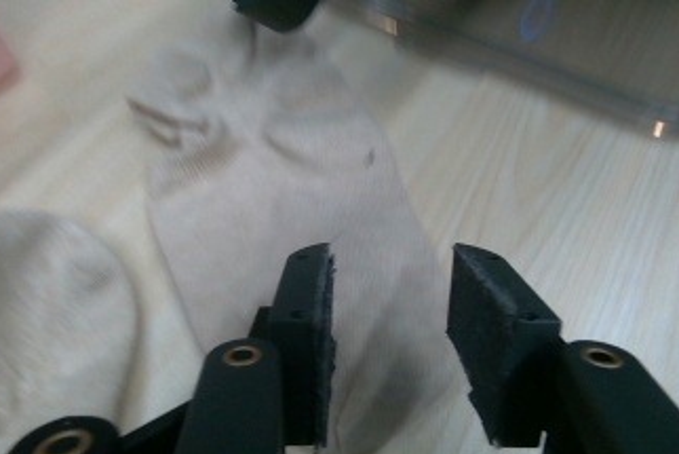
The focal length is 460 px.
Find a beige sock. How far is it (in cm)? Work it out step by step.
Pixel: (275, 182)
Edge pixels: (176, 284), (401, 187)
Apparent size = √((401 − 176)² + (284 − 187)²) = 245 px
Physical size ≈ 8.4 cm
Depth = focal length × physical size ÷ apparent size = 460 × 8.4 ÷ 245 = 15.8 cm
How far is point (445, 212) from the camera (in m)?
0.16
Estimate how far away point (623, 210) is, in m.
0.17
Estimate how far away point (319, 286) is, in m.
0.08
